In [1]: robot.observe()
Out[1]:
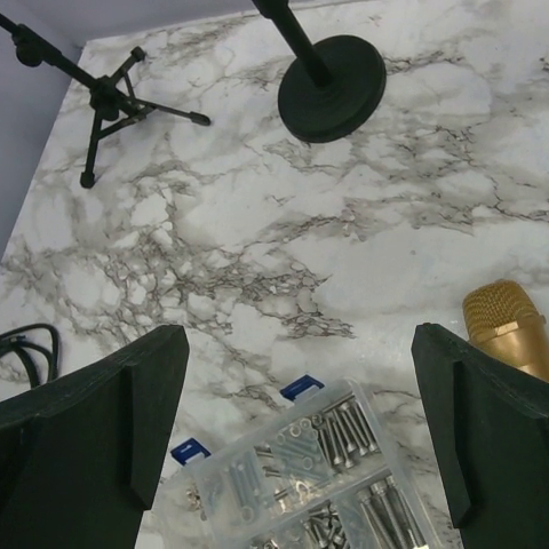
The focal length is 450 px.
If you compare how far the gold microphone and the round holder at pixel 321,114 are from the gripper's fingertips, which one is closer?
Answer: gold microphone
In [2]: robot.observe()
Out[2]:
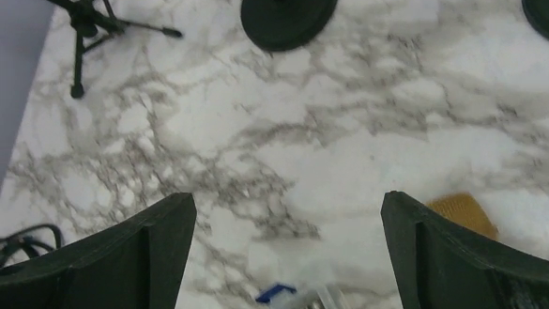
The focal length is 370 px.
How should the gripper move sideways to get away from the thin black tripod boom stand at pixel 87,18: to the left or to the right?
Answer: right
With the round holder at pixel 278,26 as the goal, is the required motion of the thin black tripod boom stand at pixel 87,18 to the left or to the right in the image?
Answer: right
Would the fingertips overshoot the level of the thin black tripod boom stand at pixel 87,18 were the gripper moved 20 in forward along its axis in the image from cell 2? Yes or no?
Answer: Yes.
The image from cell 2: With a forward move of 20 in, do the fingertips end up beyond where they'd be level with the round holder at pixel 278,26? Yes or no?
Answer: Yes.
